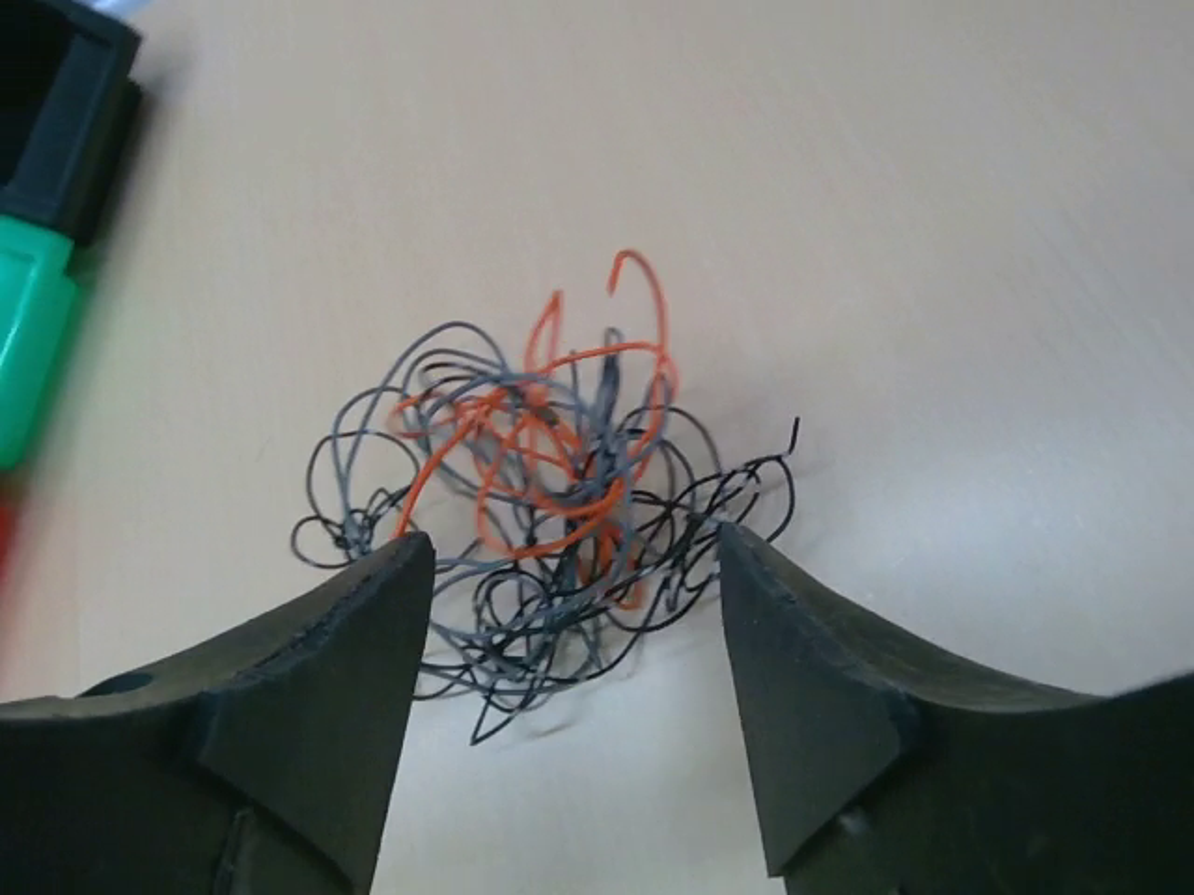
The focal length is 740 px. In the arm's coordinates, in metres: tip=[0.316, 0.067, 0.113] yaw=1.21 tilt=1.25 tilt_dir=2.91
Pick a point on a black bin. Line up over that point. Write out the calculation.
Black bin: at (56, 94)
Where the gripper would land: (692, 609)
Gap right in the image ≈ -0.295 m
Gap up in the image ≈ 0.261 m
Image right, in the arm's axes = (cos(yaw), sin(yaw)) = (cos(1.21), sin(1.21)) = (0.353, 0.936)
Image up, in the arm's axes = (-sin(yaw), cos(yaw)) = (-0.936, 0.353)
Move = gap right × image right + gap up × image up = -0.295 × (0.353, 0.936) + 0.261 × (-0.936, 0.353) = (-0.348, -0.184) m
New position = tip + move = (0.316, 0.067) + (-0.348, -0.184) = (-0.032, -0.117) m
Distance to move = √((-0.348)² + (-0.184)²) = 0.394 m
Already lined up (within 0.02 m)? 0.394 ≥ 0.02, so no
